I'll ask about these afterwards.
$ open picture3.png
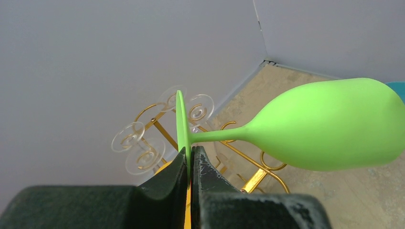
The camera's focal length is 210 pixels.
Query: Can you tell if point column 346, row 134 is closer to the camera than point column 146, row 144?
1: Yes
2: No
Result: 1
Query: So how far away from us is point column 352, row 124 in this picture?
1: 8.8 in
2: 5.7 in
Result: 2
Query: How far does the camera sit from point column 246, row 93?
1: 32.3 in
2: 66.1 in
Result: 1
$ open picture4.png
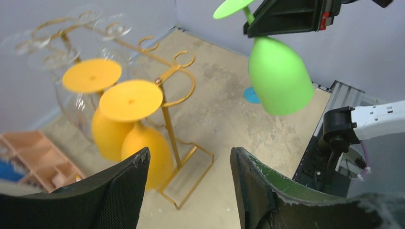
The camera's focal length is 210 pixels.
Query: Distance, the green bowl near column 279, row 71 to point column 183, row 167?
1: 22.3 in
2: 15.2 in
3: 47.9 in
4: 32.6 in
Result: 2
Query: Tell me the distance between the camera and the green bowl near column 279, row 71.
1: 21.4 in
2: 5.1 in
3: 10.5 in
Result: 3
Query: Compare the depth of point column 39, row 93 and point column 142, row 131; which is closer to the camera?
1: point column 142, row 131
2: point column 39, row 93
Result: 1
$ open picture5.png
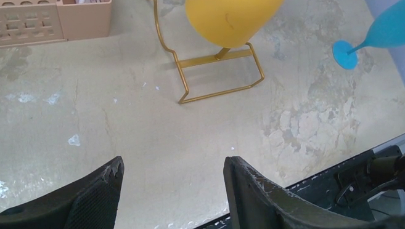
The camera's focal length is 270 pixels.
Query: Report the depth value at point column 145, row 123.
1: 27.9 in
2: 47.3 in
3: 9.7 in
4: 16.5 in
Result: 4
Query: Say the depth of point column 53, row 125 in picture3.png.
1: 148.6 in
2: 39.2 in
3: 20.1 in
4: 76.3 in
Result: 3
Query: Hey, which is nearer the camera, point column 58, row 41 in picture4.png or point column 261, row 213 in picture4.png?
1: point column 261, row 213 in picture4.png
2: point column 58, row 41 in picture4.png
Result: 1
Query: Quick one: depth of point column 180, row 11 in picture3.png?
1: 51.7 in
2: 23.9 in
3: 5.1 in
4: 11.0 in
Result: 2
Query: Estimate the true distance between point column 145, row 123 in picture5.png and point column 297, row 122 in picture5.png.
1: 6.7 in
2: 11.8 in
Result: 2
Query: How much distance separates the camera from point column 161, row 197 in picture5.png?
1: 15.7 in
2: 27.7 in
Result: 1
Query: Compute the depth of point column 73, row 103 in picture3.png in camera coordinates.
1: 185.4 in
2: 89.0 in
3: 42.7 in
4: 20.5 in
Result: 4
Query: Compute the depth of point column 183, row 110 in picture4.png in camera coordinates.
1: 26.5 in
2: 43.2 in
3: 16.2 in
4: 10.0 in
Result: 1
